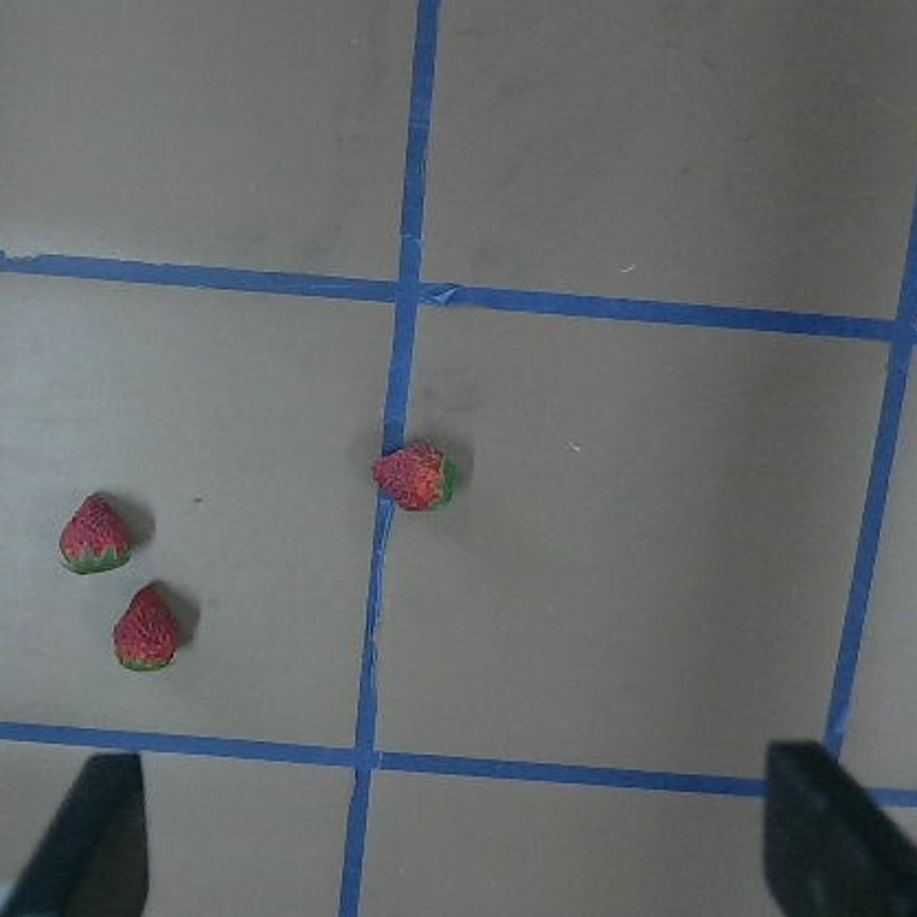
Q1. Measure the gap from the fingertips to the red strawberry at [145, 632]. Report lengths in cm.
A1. 35.0

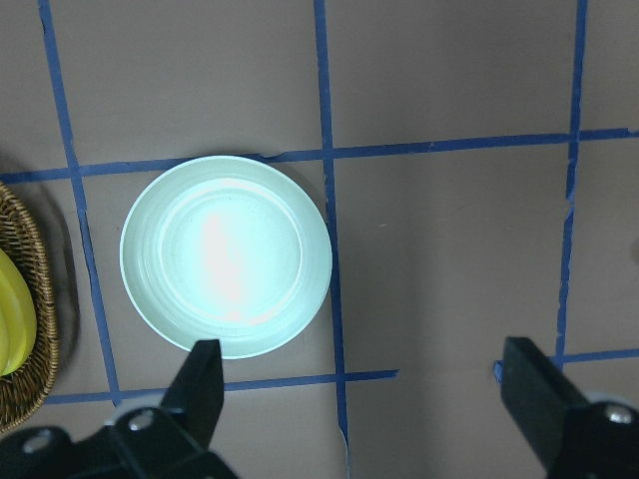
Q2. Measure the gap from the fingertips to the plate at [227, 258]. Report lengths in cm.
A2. 31.8

